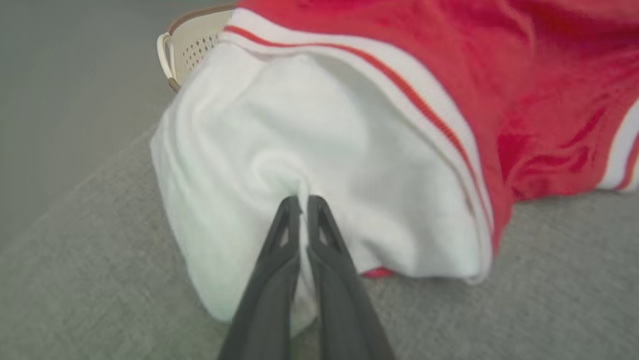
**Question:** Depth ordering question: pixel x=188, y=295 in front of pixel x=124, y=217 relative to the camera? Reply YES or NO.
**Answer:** YES.

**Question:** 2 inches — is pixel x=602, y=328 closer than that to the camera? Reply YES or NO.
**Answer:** NO.

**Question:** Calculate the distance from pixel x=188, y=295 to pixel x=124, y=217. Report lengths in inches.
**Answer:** 2.0 inches.

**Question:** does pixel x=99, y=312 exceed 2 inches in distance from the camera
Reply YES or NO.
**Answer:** YES.

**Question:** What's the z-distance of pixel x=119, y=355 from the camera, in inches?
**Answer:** 4.3 inches.

